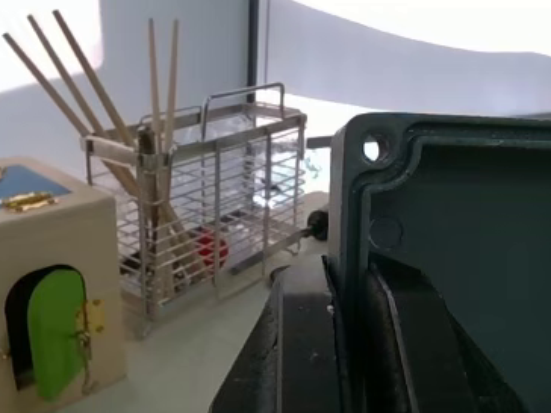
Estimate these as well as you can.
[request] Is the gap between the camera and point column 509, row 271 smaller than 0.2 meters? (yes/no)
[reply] yes
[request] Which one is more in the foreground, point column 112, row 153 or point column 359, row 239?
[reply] point column 359, row 239
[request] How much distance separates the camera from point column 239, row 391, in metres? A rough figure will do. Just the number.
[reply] 0.07
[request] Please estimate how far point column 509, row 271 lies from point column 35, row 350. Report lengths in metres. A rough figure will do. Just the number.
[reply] 0.30
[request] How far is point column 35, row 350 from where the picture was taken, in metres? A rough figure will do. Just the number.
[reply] 0.34
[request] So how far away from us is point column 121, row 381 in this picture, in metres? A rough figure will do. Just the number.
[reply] 0.40
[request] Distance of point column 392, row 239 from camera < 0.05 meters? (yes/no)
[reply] no
